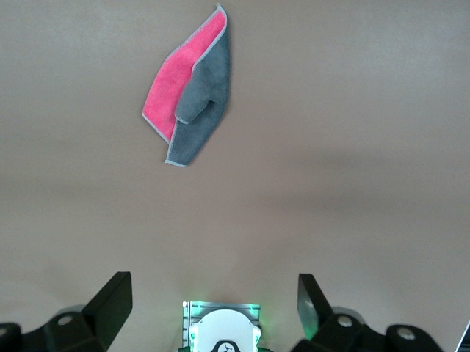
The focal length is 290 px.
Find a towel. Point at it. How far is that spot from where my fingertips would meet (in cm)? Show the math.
Where the fingertips would meet: pixel (218, 280), depth ≈ 16.4 cm
Towel: pixel (186, 100), depth ≈ 52.2 cm
Ahead = object depth - fingertip depth = 52.2 - 16.4 = 35.8 cm
Right of the fingertips ≈ -8.1 cm
Down from the fingertips ≈ -20.0 cm
Total distance = √(ahead² + right² + down²) = √(35.8² + (-8.1)² + (-20.0)²) = 41.8 cm
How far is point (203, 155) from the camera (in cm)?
59.2
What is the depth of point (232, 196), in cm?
62.3
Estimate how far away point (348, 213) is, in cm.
64.2
